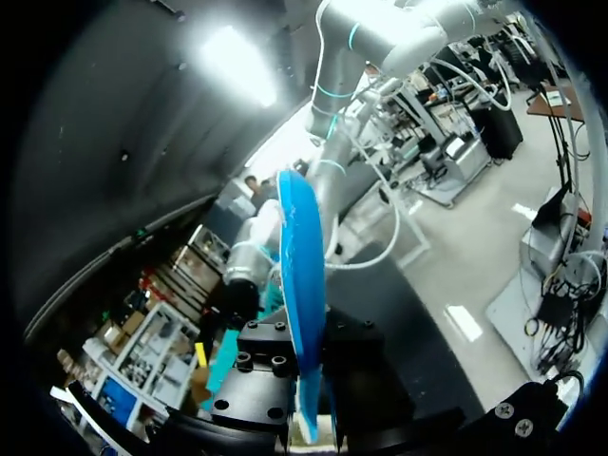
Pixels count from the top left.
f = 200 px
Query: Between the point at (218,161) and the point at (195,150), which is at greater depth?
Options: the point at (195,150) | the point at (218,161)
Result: the point at (218,161)
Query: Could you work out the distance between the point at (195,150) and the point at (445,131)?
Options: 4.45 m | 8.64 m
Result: 4.45 m
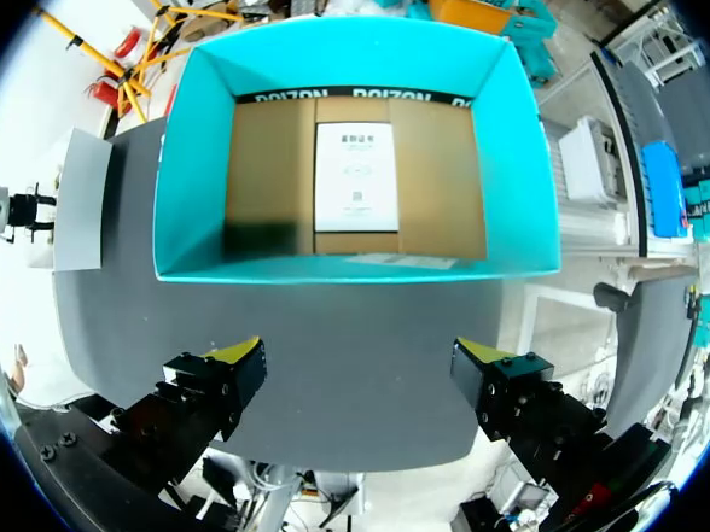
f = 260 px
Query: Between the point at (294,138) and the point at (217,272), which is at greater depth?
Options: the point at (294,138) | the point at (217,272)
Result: the point at (294,138)
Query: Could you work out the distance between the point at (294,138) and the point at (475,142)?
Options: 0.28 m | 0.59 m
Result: 0.28 m
